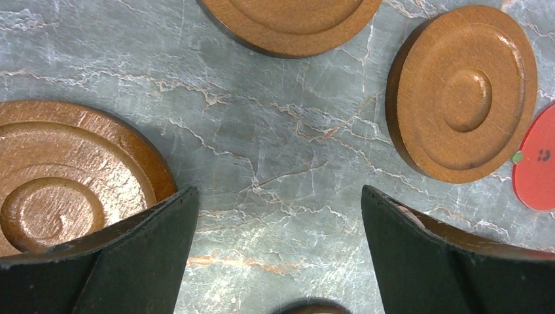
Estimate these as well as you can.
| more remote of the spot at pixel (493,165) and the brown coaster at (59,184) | the spot at pixel (493,165) |
